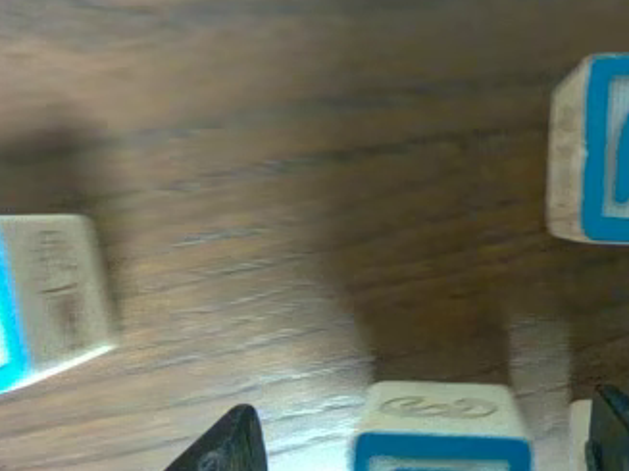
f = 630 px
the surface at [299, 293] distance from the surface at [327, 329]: 1 cm.
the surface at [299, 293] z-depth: 14 cm.
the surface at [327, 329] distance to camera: 13 cm.
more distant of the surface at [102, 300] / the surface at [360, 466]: The surface at [102, 300].
